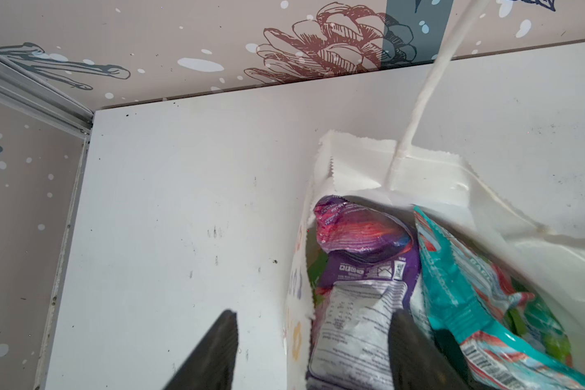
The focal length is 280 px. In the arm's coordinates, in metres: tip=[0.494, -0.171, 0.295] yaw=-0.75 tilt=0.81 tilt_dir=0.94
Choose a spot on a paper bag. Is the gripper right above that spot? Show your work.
Paper bag: pixel (362, 176)
Spot straight below the gripper: (325, 299)
Offset right in the image ≈ 0.027 m
Offset up in the image ≈ 0.070 m
Image right, in the arm's axes = (cos(yaw), sin(yaw)) = (cos(-0.75), sin(-0.75)) = (0.732, -0.682)
Image up, in the arm's axes = (-sin(yaw), cos(yaw)) = (0.682, 0.732)
Move = offset right × image right + offset up × image up = 0.027 × (0.732, -0.682) + 0.070 × (0.682, 0.732) = (0.068, 0.033) m
New position = tip + move = (0.494, -0.171) + (0.068, 0.033) = (0.562, -0.138) m
Distance to move = √(0.068² + 0.033²) = 0.076 m
Lined up (within 0.02 m)? 0.076 ≥ 0.02, so no
